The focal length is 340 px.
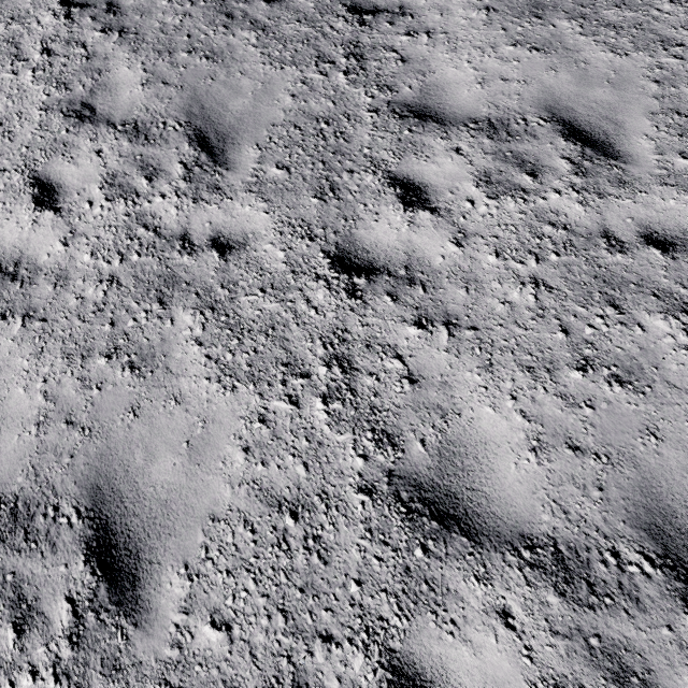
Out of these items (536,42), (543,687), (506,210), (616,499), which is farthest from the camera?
(536,42)

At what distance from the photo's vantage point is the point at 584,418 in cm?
262

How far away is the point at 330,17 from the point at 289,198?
3.20 metres

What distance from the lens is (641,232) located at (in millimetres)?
3170

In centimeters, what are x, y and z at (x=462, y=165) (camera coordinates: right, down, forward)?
(127, -191, 367)

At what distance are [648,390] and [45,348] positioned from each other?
17.3ft

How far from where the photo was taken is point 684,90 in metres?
3.77

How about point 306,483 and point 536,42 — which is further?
point 536,42

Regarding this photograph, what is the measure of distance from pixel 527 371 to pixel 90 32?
22.9 feet

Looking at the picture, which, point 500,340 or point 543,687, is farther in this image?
point 500,340

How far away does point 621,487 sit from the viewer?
95.3 inches

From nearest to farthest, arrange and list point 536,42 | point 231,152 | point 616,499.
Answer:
point 616,499 → point 231,152 → point 536,42

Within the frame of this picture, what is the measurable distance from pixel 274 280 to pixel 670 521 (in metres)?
3.57

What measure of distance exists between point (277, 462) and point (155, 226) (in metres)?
2.84

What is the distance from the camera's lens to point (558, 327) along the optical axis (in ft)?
9.59

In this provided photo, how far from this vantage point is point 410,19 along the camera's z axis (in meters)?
4.64

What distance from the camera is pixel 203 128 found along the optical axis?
160 inches

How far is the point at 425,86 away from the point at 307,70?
4.97 ft

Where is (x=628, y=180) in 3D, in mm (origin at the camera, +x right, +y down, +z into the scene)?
(2796, -1612, 3383)

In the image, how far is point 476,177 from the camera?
3592mm

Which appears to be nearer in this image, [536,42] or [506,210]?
[506,210]

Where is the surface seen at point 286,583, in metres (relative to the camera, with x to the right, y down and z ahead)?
(-0.41, 1.71, 2.46)

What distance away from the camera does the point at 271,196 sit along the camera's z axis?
3.70 metres
